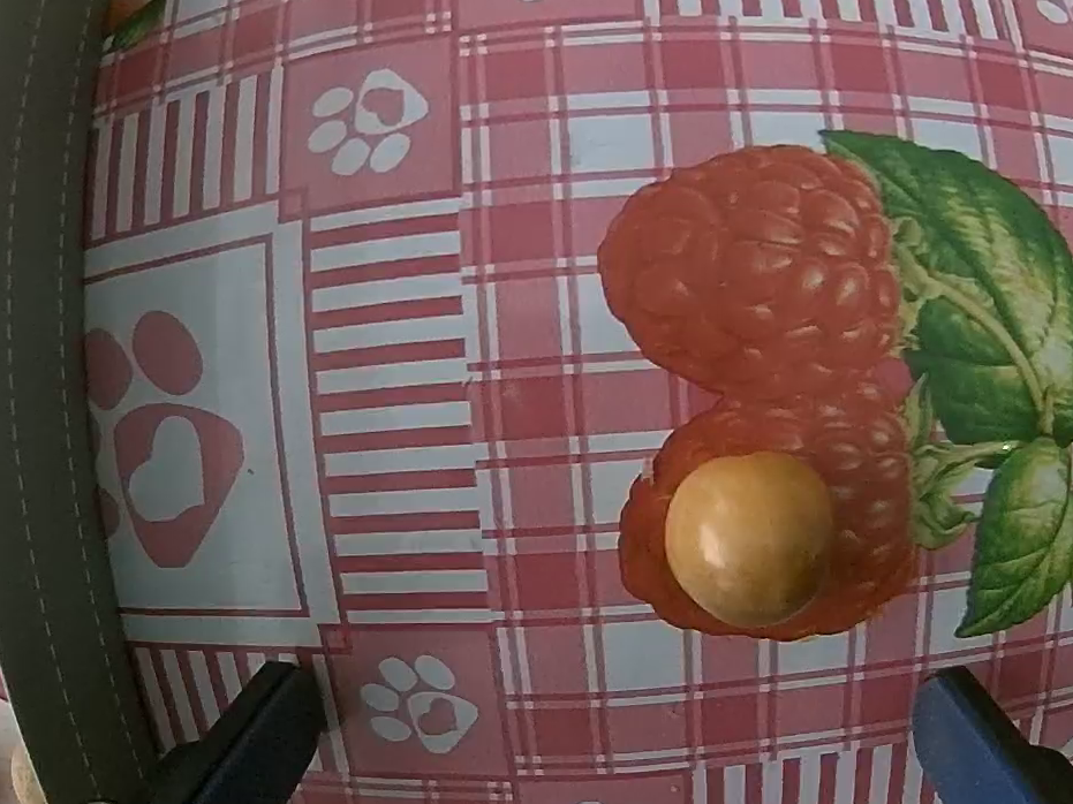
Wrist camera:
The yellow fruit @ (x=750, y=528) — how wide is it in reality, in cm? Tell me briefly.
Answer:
About 2.3 centimetres.
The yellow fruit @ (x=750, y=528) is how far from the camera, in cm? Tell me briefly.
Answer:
9.0 centimetres, roughly.
